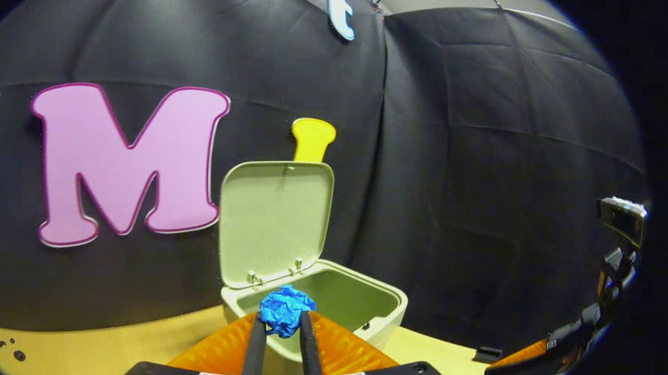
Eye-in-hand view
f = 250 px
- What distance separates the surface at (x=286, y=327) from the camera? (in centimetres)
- The depth is 12.3 centimetres.
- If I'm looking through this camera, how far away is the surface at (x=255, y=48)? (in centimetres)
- It's roughly 41.0 centimetres from the lens.
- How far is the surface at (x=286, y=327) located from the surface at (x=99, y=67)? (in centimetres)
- roughly 45.1 centimetres
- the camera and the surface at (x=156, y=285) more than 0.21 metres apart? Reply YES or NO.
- YES
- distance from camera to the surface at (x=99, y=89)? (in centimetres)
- Around 20.7 centimetres.
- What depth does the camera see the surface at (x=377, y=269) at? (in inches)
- Depth: 34.0 inches.
